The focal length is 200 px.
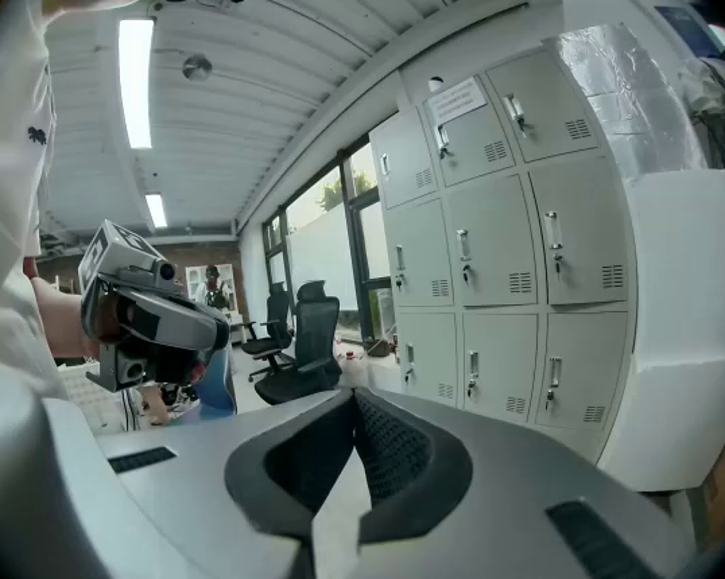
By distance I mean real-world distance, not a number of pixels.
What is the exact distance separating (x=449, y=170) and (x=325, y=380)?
1.320 meters

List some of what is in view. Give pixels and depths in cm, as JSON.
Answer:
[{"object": "lockers", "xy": [518, 221], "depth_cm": 54.9}]

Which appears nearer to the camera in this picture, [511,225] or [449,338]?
[511,225]

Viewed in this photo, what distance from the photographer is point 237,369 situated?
283.3 cm

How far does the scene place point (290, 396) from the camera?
1149 millimetres

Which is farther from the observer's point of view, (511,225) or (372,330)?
(372,330)

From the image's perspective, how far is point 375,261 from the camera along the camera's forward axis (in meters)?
2.036

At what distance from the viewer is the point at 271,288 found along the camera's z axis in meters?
2.721

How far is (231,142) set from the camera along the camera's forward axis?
179.3cm

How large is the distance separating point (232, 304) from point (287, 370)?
3.493 meters

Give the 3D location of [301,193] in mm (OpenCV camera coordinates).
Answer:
(-934, -1482, 2887)

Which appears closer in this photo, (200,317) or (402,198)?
(200,317)

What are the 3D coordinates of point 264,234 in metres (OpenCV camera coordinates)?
(-2.081, -1.173, 4.025)

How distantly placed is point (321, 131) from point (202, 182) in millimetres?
1982

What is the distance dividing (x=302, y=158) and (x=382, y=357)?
244.3 cm

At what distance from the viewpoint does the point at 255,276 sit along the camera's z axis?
12.802 ft

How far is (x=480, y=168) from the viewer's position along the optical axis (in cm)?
60.1

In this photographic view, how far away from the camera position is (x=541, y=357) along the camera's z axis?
0.532m
